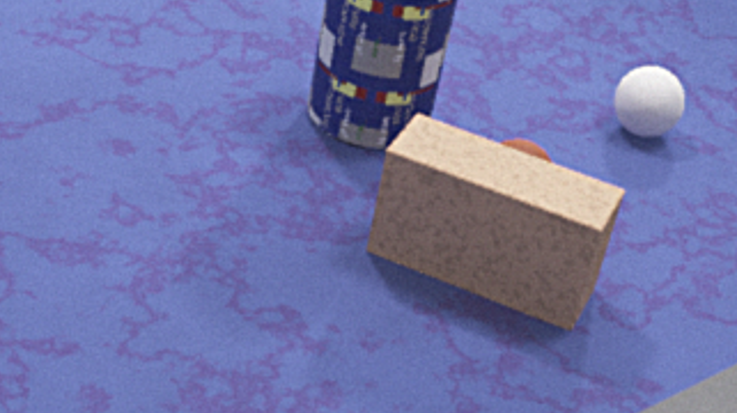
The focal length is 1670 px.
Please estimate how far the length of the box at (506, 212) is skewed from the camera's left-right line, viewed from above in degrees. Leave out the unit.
23
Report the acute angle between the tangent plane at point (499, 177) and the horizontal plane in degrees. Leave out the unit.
1
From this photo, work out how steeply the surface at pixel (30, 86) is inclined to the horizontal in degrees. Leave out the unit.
0
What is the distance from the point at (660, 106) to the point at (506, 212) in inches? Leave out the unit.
8.1
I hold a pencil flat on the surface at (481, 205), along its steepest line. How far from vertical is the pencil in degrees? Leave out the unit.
0
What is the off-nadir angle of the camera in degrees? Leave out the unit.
55
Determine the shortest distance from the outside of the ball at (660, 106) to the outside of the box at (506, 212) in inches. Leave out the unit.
6.1
